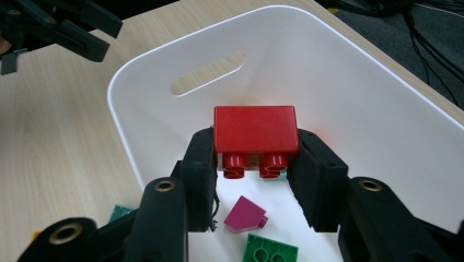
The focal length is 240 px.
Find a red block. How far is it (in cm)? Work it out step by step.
Location: (256, 141)
Edges: (215, 142), (298, 142)
Apparent size = 298 − 215 = 83 px
True size ≈ 3.1 cm
Distance from the camera = focal length × true size / apparent size = 240 × 3.1 / 83 = 9.0 cm
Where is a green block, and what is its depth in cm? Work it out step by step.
Location: (266, 250)
Edges: (246, 247), (297, 247)
Apparent size = 297 − 246 = 51 px
True size ≈ 4.6 cm
Distance from the camera = focal length × true size / apparent size = 240 × 4.6 / 51 = 21.6 cm
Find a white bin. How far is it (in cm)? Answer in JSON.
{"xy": [395, 138], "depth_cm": 19.0}
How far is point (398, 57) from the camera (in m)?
1.262
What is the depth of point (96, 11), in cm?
25.6
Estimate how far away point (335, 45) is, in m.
0.196
